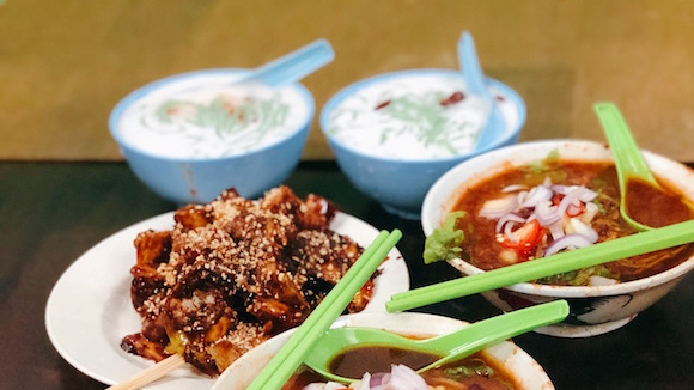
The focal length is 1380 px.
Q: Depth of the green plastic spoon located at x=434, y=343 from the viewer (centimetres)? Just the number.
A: 67.0
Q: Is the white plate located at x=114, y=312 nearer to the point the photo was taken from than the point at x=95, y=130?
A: yes
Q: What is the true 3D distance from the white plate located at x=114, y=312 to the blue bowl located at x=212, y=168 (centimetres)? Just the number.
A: 11.7
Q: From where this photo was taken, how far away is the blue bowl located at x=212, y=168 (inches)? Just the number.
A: 32.6
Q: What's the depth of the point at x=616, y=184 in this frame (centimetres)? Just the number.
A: 81.5
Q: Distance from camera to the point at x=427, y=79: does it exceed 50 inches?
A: no
